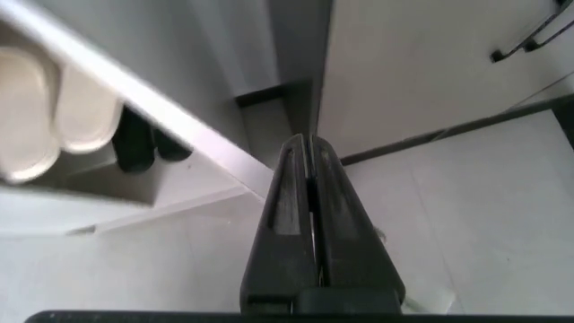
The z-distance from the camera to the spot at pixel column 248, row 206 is 923 mm.
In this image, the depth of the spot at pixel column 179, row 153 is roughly 591 mm.
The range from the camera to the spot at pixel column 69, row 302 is 888 mm.
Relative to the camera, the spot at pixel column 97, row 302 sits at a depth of 892 mm.
